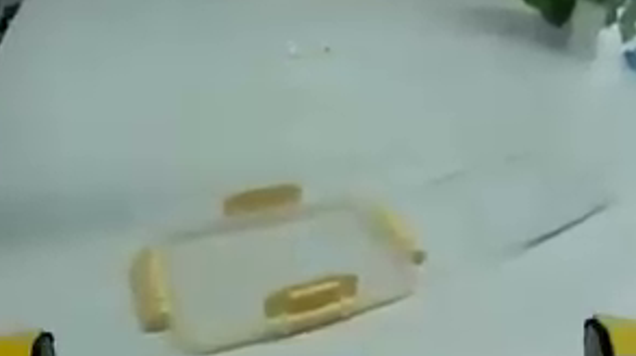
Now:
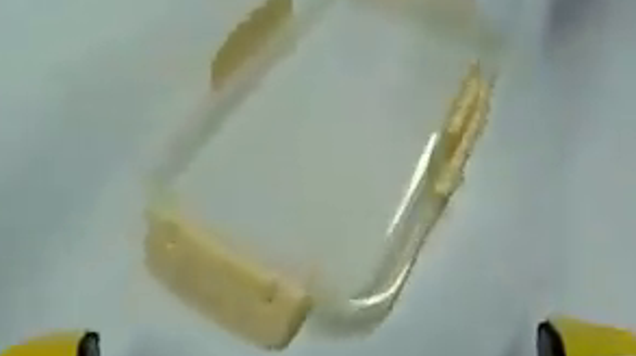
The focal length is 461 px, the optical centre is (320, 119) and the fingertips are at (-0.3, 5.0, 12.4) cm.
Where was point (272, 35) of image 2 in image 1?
[277, 207]
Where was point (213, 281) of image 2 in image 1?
[145, 288]
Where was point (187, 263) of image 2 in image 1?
[142, 276]
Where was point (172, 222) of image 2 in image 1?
[151, 256]
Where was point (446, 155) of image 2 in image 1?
[288, 308]
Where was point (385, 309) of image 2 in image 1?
[208, 352]
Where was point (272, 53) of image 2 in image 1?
[272, 217]
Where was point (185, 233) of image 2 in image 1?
[150, 262]
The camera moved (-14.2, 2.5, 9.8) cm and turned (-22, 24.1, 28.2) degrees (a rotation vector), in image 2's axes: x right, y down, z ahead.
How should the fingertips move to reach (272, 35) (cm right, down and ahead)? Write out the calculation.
Match in image 1: (277, 207)
Lens distortion: small
Corrected for the turn = (277, 207) rotated by (22, -24.1, -28.2) degrees = (77, 96)
Parallax in x = 77 - 272 = -195 px
Pixels from centre = 77 - 320 = -243 px
Depth = (focal length * move right - pixels from centre * move ahead) / parallax = (461 * (-14.2) - (-243) * 9.8) / (-195) = (-6546.2 - (-2381.4)) / (-195) = -4164.8 / (-195) = 21.4 cm
Right of the camera = (x - centre x) * depth / focal length = (272 - 320) * 21.4 / 461 = -2.2 cm
Down from the camera = (y - centre y) * depth / focal length = (35 - 119) * 21.4 / 461 = -3.9 cm
From the fingertips = (right, down, depth) - fingertips = (-2.2, -3.9, 21.4) - (-0.3, 5.0, 12.4) = (-1.9, -8.9, 9.0) cm
Between the fingers? no
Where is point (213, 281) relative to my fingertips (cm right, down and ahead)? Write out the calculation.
Match in image 1: (145, 288)
Lens distortion: large, but it has little effect on this depth
Corrected for the turn = (145, 288) rotated by (22, -24.1, -28.2) degrees = (-8, 246)
Parallax in x = -8 - 213 = -221 px
Pixels from centre = -8 - 320 = -328 px
Depth = (focal length * move right - pixels from centre * move ahead) / parallax = (461 * (-14.2) - (-328) * 9.8) / (-221) = (-6546.2 - (-3214.4)) / (-221) = -3331.8 / (-221) = 15.1 cm
Right of the camera ≈ -3.7 cm
Down from the camera ≈ 5.7 cm
From the fingertips = (right, down, depth) - fingertips = (-3.7, 5.7, 15.1) - (-0.3, 5.0, 12.4) = (-3.4, 0.7, 2.7) cm
Between the fingers? no
